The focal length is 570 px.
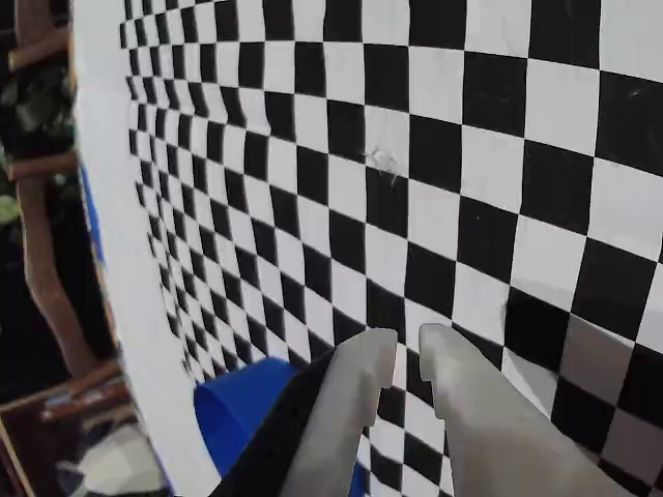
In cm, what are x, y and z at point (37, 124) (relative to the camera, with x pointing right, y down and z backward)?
(-61.7, -22.1, -85.2)

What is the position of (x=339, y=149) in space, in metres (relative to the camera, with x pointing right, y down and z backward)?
(-0.011, -0.032, -0.192)

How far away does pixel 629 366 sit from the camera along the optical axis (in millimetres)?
126

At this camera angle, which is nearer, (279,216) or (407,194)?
(407,194)

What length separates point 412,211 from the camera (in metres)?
0.17

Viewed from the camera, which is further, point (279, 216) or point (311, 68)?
point (279, 216)

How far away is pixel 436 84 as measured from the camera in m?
0.15

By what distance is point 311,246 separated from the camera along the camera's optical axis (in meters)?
0.22

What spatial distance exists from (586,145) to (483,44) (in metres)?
0.04

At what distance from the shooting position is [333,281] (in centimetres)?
21.7

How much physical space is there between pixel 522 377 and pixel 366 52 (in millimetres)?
108

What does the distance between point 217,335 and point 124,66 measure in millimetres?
201

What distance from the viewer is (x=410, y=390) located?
0.20m

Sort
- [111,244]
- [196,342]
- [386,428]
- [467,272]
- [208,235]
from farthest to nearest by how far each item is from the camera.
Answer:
[111,244]
[196,342]
[208,235]
[386,428]
[467,272]

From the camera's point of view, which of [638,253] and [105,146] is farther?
[105,146]

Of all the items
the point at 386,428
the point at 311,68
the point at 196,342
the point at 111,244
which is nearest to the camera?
the point at 311,68

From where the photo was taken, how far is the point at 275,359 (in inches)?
10.87

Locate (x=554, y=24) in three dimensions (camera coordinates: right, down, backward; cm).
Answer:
(4.2, -5.1, -11.7)

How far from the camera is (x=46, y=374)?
1.04 metres

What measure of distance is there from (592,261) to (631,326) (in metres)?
0.02

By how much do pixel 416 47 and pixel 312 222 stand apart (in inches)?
3.45

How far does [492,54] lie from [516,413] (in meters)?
0.09

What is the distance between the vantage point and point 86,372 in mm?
745
